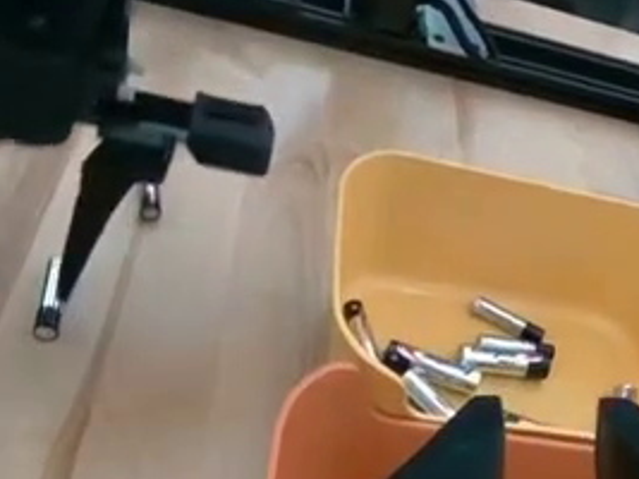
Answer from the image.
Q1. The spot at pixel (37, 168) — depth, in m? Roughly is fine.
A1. approx. 0.44 meters

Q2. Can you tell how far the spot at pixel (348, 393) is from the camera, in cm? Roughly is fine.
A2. approx. 29 centimeters

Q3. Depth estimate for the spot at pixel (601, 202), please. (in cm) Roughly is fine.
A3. approx. 39 centimeters

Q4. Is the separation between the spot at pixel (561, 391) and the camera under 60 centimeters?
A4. yes

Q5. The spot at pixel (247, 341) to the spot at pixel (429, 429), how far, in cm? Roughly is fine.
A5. approx. 11 centimeters

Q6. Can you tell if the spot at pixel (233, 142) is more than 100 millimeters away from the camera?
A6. yes

